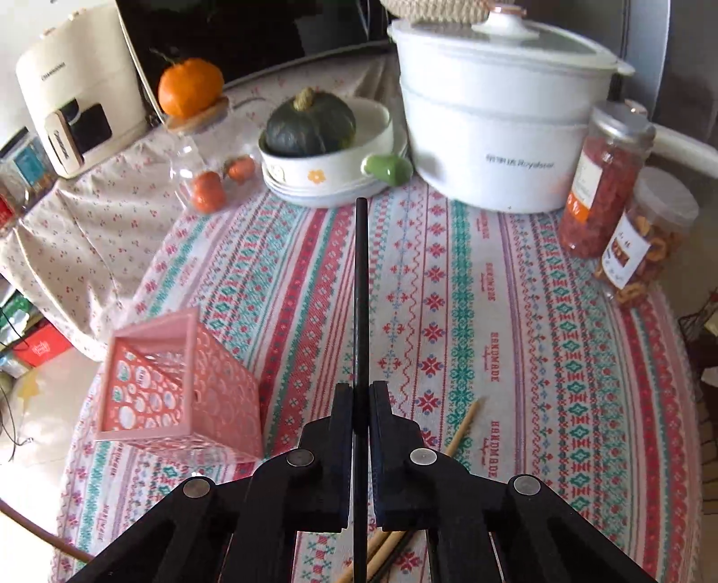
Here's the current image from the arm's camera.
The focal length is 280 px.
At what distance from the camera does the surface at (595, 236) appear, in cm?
About 24.5 centimetres from the camera.
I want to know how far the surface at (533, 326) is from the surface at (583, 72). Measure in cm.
Approximately 21.6 centimetres.
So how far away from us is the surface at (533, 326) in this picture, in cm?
I'd estimate 24.8 centimetres.
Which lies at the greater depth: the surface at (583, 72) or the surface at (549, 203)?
The surface at (549, 203) sits farther back.
